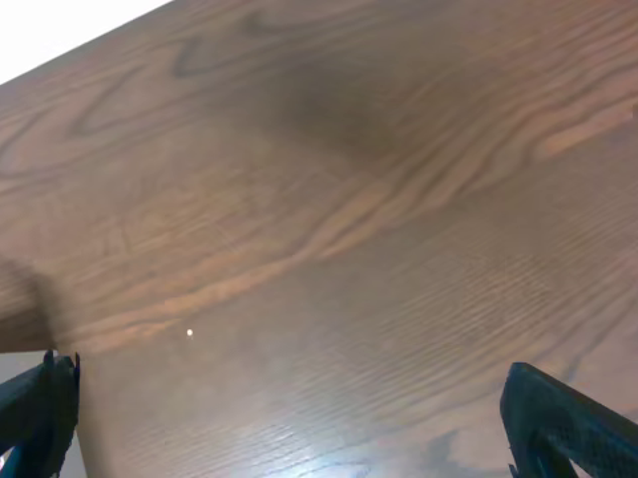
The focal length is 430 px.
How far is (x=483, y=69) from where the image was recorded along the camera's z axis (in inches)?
17.22

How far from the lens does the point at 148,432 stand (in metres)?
0.387

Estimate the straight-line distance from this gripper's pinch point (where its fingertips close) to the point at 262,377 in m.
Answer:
0.312

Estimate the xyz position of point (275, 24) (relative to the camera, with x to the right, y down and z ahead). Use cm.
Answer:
(-4.8, -23.5, 46.8)

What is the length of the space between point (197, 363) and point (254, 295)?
0.083 meters

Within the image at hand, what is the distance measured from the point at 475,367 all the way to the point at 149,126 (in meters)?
0.399

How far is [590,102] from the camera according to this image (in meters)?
0.421

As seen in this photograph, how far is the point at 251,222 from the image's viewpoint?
16.60 inches

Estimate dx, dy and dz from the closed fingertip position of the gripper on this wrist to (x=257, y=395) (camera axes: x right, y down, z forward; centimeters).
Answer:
(-4.9, 10.7, 29.3)

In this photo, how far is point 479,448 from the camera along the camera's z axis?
36.6 centimetres

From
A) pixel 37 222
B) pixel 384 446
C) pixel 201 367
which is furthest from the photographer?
pixel 37 222

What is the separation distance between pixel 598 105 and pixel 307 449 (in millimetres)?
414

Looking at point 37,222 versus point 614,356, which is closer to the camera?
point 614,356

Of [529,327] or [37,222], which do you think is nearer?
[529,327]

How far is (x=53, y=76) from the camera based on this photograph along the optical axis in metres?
0.477

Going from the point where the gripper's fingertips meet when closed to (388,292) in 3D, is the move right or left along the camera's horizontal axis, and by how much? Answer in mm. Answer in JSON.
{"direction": "right", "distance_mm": 70}

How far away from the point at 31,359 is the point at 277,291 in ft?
0.757

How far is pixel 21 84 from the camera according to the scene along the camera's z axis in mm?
478

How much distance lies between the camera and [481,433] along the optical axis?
0.368m

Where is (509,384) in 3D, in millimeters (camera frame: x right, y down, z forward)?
(41, 32, 97)

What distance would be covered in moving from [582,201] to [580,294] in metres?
0.084

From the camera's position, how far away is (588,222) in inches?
15.66

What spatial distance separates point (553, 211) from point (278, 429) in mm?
314

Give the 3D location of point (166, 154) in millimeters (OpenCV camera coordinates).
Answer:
(-161, -89, 444)

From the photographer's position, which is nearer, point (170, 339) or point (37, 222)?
point (170, 339)

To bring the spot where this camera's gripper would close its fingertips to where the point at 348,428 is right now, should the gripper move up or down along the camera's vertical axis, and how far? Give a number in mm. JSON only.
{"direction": "down", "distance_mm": 130}

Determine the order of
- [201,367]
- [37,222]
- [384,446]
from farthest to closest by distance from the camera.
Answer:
[37,222]
[201,367]
[384,446]
